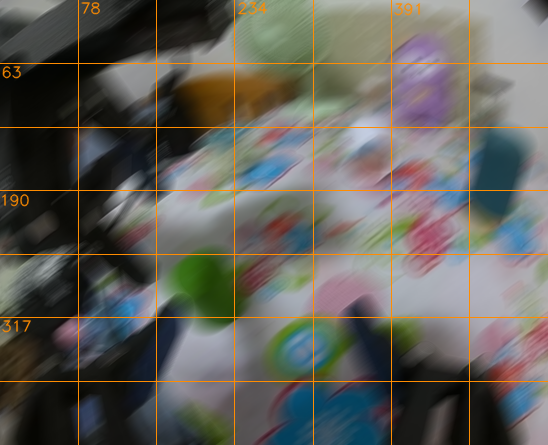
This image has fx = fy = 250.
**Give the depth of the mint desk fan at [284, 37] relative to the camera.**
approximately 41.4 cm

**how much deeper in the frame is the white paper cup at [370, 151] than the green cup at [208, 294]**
approximately 12.5 cm

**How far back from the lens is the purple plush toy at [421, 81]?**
approximately 39.4 cm

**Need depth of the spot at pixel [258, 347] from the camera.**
approximately 17.1 cm

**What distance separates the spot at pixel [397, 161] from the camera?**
approximately 33.7 cm

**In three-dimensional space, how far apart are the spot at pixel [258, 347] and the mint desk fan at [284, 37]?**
approximately 54.4 cm

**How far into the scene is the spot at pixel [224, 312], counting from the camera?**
approximately 18.1 cm

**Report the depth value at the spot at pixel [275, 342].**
approximately 17.2 cm

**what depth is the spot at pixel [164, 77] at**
approximately 91.9 cm

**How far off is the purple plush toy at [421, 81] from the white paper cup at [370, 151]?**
approximately 30.5 cm

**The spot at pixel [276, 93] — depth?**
approximately 72.0 cm

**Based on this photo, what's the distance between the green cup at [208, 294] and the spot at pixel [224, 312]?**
approximately 2.7 cm

